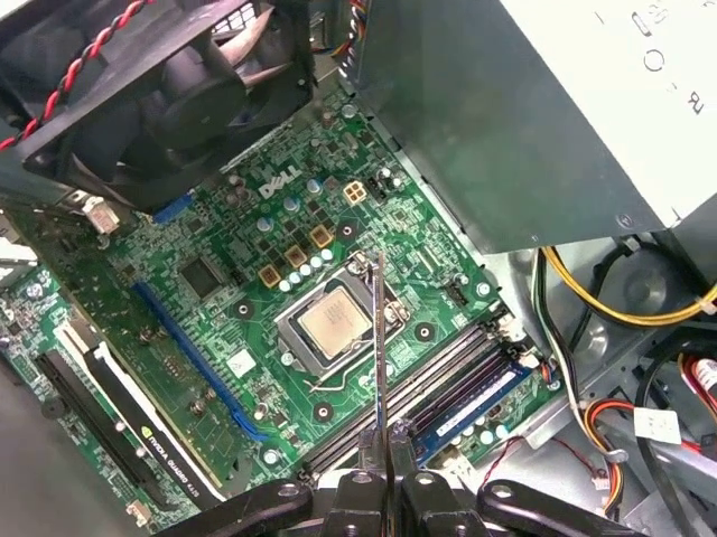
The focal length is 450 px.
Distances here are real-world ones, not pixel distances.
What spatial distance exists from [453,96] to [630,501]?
0.800 feet

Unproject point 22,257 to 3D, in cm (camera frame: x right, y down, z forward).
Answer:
(-17.5, -0.9, 23.0)

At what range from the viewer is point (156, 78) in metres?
0.14

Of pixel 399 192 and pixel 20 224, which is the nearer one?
pixel 20 224

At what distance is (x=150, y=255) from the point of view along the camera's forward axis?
25.1 centimetres

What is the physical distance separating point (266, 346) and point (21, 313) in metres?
0.14

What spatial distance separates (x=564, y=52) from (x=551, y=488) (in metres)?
0.27

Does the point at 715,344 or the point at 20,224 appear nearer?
the point at 20,224

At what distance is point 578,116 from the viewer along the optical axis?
0.13 metres

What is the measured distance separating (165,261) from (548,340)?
0.23 m

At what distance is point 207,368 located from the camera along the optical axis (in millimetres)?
247

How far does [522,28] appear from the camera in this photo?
0.12 metres

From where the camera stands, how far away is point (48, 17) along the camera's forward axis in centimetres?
10.4

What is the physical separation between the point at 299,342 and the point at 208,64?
6.02 inches

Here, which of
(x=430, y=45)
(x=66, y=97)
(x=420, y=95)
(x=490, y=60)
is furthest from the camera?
(x=420, y=95)

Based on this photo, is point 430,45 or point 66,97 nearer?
point 66,97

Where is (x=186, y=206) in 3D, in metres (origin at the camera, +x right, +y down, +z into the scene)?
(-0.098, -0.039, 0.253)

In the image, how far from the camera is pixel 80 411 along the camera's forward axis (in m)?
0.24

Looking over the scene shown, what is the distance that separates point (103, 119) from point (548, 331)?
0.25m

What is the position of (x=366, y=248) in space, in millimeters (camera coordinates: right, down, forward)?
(6, -15, 261)

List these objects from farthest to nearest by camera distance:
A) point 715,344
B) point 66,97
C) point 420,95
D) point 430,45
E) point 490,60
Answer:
point 715,344, point 420,95, point 430,45, point 490,60, point 66,97

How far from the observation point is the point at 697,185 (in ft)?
0.41

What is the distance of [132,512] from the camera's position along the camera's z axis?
246 millimetres
